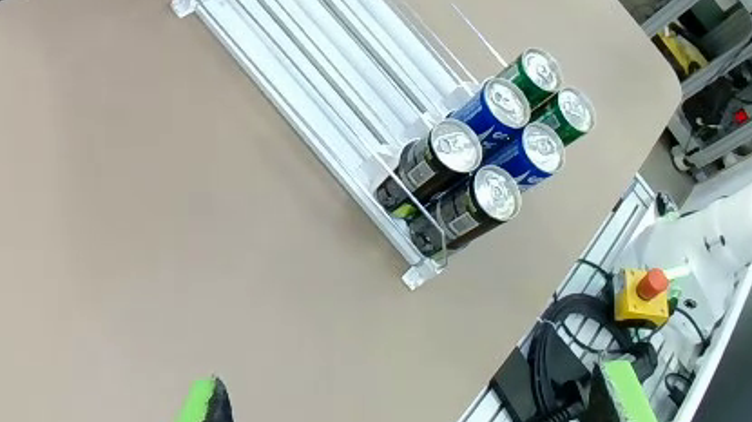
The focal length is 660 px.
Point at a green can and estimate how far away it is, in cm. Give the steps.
Location: (533, 73)
Opposite edges: (518, 58), (551, 97)
Size in the image = √((551 − 518)² + (97 − 58)²) = 51 px
Actual size ≈ 5.0 cm
Depth = focal length × actual size ÷ size in the image = 660 × 5.0 ÷ 51 = 64.7 cm
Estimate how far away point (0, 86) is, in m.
0.525
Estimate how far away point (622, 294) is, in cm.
91.9
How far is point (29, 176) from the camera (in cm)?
51.2
